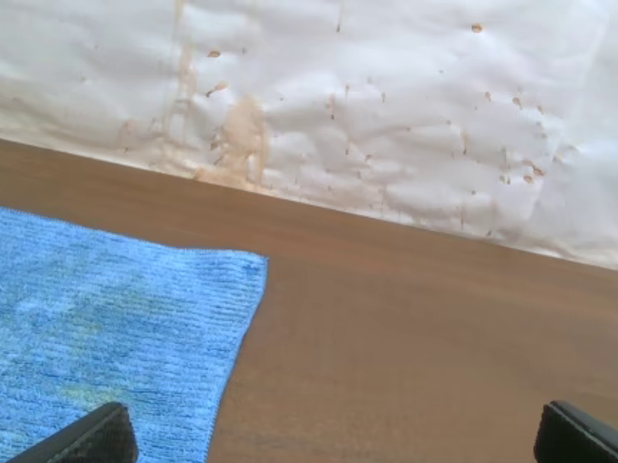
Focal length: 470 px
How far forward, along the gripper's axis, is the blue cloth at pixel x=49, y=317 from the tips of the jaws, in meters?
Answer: The forward offset of the blue cloth at pixel x=49, y=317 from the gripper's fingertips along the tool axis is 0.201 meters.
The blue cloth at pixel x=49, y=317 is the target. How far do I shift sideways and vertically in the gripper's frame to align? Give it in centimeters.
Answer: In the end effector's frame, pointing the fingers straight at the blue cloth at pixel x=49, y=317 calls for a shift of 21.6 centimeters left and 11.6 centimeters down.
